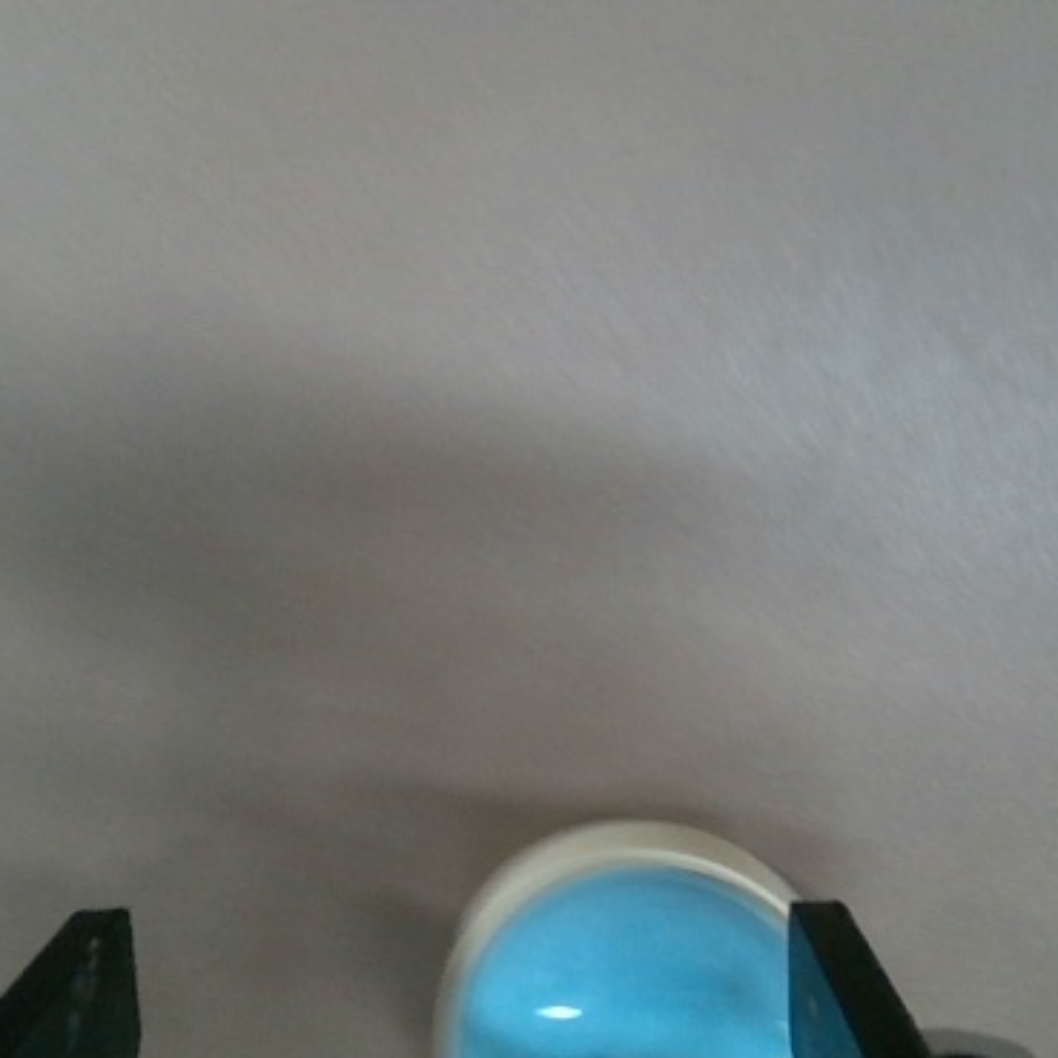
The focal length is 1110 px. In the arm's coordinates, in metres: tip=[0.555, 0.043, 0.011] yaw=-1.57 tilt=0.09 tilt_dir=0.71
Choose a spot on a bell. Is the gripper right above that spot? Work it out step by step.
Bell: at (620, 1033)
Where the gripper would land: (461, 924)
Gap right in the picture ≈ 0.023 m
Gap up in the picture ≈ -0.009 m
Picture right, in the arm's axes = (cos(yaw), sin(yaw)) = (cos(-1.57), sin(-1.57)) = (0.001, -1.000)
Picture up, in the arm's axes = (-sin(yaw), cos(yaw)) = (1.000, 0.001)
Move = gap right * picture right + gap up * picture up = 0.023 * (0.001, -1.000) + (-0.009) * (1.000, 0.001) = (-0.009, -0.023) m
Target = tip + move = (0.555, 0.043) + (-0.009, -0.023) = (0.546, 0.020) m
Distance to move = sqrt((-0.009)^2 + (-0.023)^2) = 0.025 m
Lined up (within 0.02 m)? 0.025 >= 0.02, so no
